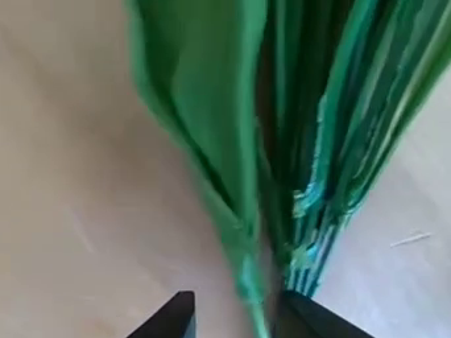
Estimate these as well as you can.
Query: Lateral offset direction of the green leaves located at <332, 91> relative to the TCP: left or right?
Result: right
